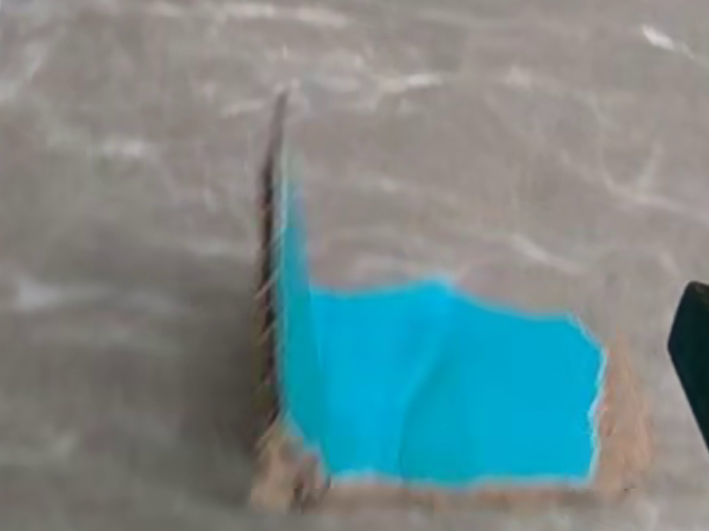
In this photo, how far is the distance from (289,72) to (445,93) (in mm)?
36

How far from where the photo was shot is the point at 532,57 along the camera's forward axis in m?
0.264

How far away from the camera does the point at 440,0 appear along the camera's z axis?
0.873ft

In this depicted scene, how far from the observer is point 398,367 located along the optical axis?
0.714 ft

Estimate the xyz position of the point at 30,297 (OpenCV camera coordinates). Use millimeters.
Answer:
(-64, 6, 205)

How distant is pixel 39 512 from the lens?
186 mm

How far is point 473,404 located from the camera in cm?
21.8

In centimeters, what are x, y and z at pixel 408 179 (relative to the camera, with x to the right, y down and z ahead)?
(1.0, -1.8, 24.0)

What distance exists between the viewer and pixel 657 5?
0.924 feet

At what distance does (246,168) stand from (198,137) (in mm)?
13

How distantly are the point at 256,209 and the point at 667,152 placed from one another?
0.098m

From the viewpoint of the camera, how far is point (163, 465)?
19.6cm

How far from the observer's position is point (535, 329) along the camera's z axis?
229 mm

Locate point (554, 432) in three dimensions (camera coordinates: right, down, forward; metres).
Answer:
(0.039, 0.034, 0.219)

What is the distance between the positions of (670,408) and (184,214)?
10.8 cm

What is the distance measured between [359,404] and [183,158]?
6.5cm

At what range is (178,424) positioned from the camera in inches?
7.90
